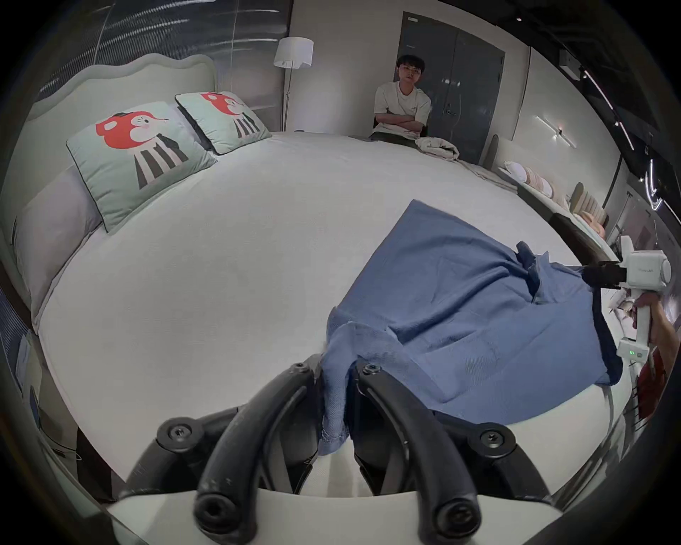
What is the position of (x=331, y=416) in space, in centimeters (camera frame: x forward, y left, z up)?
(8.3, 0.5, -7.2)

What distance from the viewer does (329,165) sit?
20.37 inches

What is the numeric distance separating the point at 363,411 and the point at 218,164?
2.384 feet

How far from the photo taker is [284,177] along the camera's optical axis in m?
0.434

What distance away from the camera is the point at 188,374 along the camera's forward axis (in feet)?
0.431

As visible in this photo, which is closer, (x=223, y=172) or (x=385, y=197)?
(x=385, y=197)

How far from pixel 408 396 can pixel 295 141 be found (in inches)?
38.83

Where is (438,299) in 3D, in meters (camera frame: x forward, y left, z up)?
(0.205, -0.108, -0.031)

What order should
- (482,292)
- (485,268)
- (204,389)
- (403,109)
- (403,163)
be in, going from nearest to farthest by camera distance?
(204,389), (482,292), (485,268), (403,163), (403,109)

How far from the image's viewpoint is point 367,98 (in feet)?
6.006

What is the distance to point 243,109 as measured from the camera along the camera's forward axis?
2.272 ft

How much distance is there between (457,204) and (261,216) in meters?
0.451

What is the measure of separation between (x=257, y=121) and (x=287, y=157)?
0.505 m

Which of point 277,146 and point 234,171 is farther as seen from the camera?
point 277,146

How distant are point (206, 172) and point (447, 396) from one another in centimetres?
70.6

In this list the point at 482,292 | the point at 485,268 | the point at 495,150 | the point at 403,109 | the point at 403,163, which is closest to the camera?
the point at 482,292

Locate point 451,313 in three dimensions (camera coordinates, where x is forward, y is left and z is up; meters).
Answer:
(0.190, -0.116, -0.043)

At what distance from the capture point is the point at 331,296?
208 millimetres

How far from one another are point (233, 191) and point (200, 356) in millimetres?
352

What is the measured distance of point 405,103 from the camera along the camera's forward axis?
1.093 m

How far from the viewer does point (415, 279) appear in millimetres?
229

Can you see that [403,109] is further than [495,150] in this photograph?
No

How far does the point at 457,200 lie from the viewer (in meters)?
0.458
